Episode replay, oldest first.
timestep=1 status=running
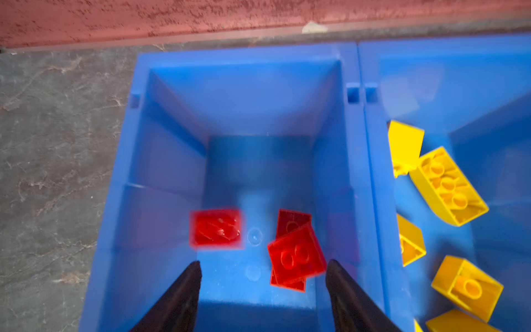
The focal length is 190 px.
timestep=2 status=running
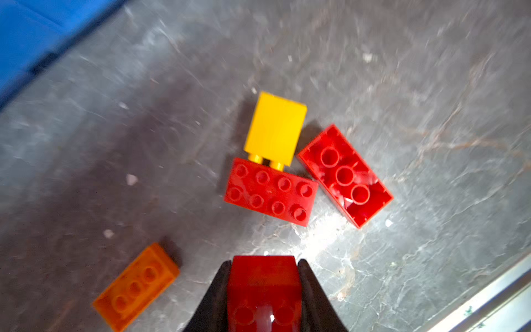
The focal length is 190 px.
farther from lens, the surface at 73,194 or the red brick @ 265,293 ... the surface at 73,194
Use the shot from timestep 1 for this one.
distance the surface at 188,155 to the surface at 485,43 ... 9.1 inches
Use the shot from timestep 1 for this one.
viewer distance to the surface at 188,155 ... 7.4 inches
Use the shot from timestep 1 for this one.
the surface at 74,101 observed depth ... 10.7 inches
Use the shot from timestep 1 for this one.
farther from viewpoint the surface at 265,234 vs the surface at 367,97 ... the surface at 265,234
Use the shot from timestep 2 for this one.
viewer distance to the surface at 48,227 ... 6.5 inches
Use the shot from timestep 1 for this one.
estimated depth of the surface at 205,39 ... 11.1 inches
